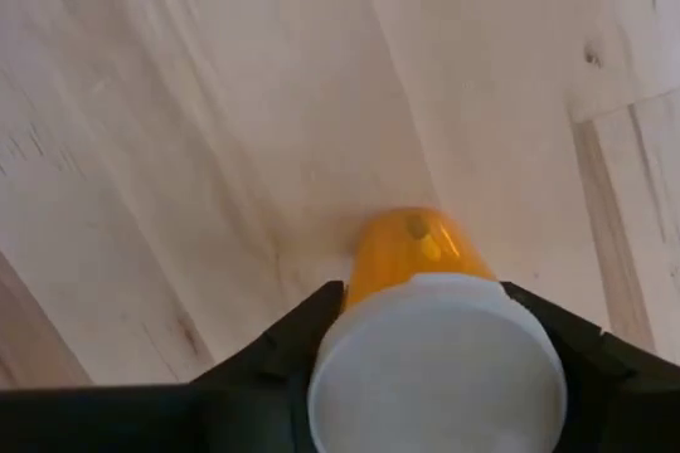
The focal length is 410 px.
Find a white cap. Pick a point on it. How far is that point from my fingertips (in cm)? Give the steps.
Where the fingertips would meet: pixel (427, 296), depth ≈ 10.9 cm
White cap: pixel (440, 378), depth ≈ 6.6 cm
Forward = object depth - fingertip depth = 6.6 - 10.9 = -4.3 cm
Right of the fingertips ≈ -0.2 cm
Down from the fingertips ≈ 0.6 cm
Total distance = √(forward² + right² + down²) = √((-4.3)² + (-0.2)² + 0.6²) = 4.3 cm
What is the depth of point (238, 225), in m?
0.13
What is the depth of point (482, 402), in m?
0.07
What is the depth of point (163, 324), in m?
0.14
